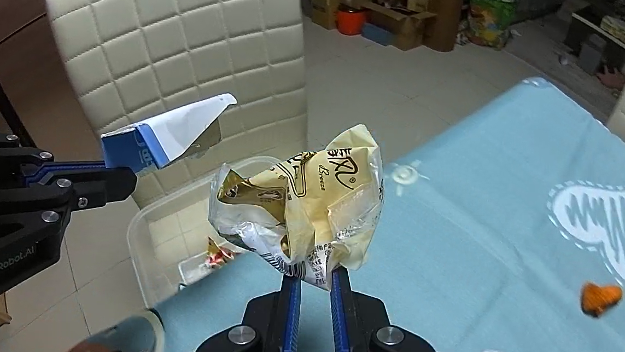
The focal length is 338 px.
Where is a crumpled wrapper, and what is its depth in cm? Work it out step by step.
Location: (304, 207)
Edge pixels: (232, 240), (383, 195)
Size in the image = √((383 − 232)² + (240 − 195)²) = 158 px
Real size ≈ 5.4 cm
Distance from the camera = focal length × real size ÷ size in the image = 338 × 5.4 ÷ 158 = 11.6 cm
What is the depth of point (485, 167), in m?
0.307
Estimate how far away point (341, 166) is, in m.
0.110
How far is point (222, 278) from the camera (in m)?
0.242
